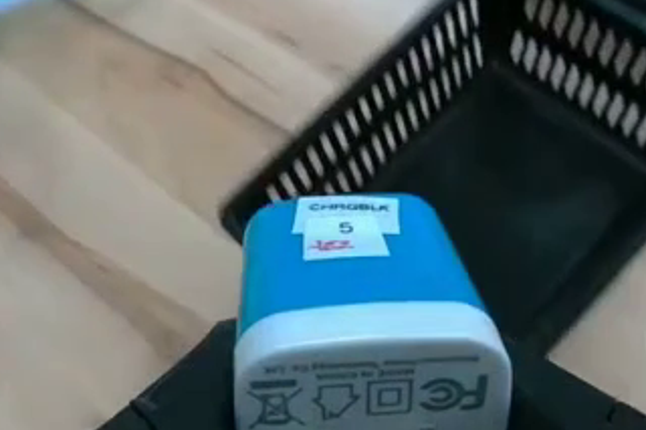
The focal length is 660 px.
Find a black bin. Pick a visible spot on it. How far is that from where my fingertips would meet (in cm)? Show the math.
Where the fingertips would meet: at (368, 358), depth ≈ 10.9 cm
Black bin: at (542, 114), depth ≈ 27.8 cm
Ahead = object depth − fingertip depth = 27.8 − 10.9 = 16.9 cm
Right of the fingertips ≈ 9.0 cm
Down from the fingertips ≈ -7.4 cm
Straight-line distance = √(ahead² + right² + down²) = √(16.9² + 9.0² + (-7.4)²) = 20.5 cm
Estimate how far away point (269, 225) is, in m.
0.10
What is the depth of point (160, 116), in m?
0.32
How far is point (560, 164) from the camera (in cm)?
26.9
